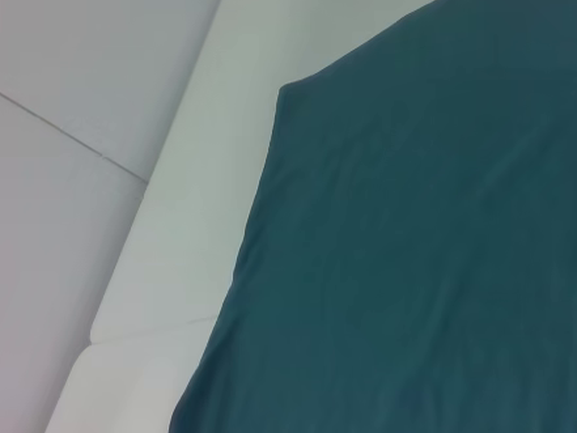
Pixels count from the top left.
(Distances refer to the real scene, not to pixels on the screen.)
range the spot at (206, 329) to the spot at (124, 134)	41.5 centimeters
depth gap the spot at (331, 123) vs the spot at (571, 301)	30.4 centimeters
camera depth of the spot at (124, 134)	104.7 centimeters
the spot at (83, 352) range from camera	90.7 centimeters
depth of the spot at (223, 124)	93.2 centimeters
